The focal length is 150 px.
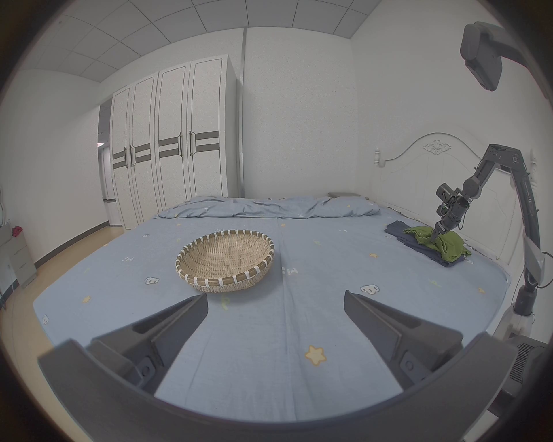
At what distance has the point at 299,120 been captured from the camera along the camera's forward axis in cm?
165.5

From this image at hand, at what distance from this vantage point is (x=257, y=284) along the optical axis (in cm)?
36.7

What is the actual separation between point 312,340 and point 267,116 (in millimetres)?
2071

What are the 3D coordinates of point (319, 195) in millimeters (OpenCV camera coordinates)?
(573, -348, 1966)

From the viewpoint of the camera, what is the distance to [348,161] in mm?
1848

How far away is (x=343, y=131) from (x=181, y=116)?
1925 mm

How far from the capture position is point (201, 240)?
46.2 cm

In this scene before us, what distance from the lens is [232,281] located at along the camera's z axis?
0.28 meters

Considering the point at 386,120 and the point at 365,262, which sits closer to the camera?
the point at 365,262

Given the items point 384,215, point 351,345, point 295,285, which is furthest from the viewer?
point 384,215

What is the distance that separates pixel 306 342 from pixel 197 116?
1.71 m

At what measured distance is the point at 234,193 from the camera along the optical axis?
66.07 inches

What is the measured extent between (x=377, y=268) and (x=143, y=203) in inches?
82.85

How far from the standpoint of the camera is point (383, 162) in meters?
1.24

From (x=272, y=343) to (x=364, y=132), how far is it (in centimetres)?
216.7

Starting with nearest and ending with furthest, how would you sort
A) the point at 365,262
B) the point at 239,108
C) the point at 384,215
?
the point at 365,262, the point at 384,215, the point at 239,108

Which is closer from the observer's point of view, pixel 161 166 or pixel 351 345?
pixel 351 345

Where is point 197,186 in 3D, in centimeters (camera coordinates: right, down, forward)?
(-78.8, -34.8, 135.2)

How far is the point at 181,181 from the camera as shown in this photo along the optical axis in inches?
51.98

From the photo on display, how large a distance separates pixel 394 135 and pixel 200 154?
1823 mm

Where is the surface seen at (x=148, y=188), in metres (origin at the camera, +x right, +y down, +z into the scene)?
(-1.406, -0.357, 1.305)

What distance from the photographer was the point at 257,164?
1813 mm

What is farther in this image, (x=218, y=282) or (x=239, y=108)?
(x=239, y=108)
